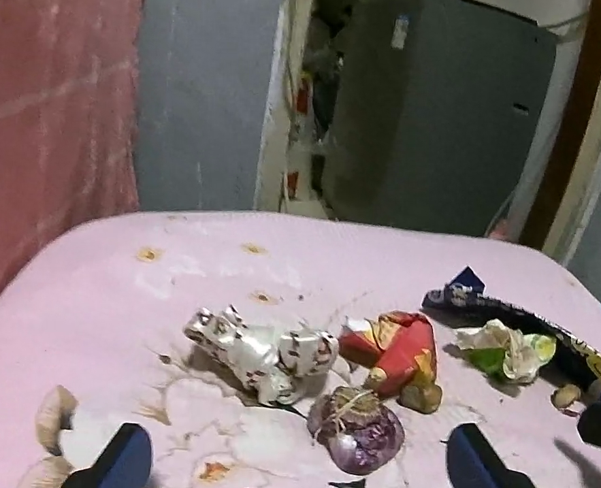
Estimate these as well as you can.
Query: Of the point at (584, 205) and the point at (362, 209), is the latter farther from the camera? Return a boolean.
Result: true
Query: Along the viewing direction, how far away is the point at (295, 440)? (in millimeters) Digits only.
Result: 148
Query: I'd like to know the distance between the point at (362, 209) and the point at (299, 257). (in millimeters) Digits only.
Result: 1032
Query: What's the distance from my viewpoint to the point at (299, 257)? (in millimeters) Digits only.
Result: 279
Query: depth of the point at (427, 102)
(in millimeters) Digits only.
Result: 1036
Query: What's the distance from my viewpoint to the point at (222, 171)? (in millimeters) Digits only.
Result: 685
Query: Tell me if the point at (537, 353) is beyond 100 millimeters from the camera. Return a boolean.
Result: true
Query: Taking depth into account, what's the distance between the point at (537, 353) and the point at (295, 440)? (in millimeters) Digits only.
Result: 140
